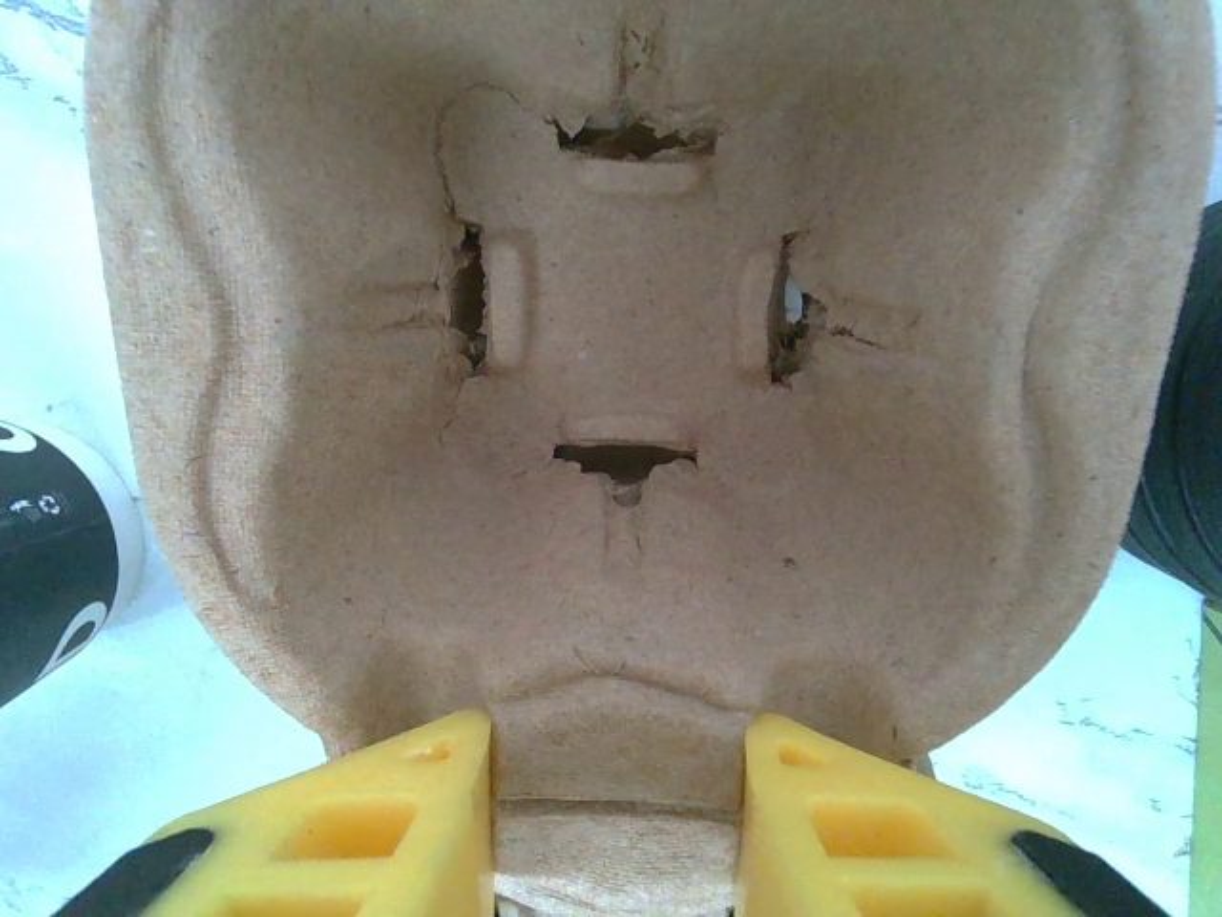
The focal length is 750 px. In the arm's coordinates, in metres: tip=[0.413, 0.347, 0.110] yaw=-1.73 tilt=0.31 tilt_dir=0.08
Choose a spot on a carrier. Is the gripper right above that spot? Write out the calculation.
Carrier: at (631, 383)
Spot straight below the gripper: (615, 755)
Gap right in the image ≈ -0.001 m
Gap up in the image ≈ 0.045 m
Image right, in the arm's axes = (cos(yaw), sin(yaw)) = (cos(-1.73), sin(-1.73)) = (-0.159, -0.987)
Image up, in the arm's axes = (-sin(yaw), cos(yaw)) = (0.987, -0.159)
Move = gap right · image right + gap up · image up = -0.001 · (-0.159, -0.987) + 0.045 · (0.987, -0.159) = (0.045, -0.006) m
New position = tip + move = (0.413, 0.347) + (0.045, -0.006) = (0.458, 0.341) m
Distance to move = √(0.045² + (-0.006)²) = 0.045 m
Lined up (within 0.02 m)? 0.045 ≥ 0.02, so no
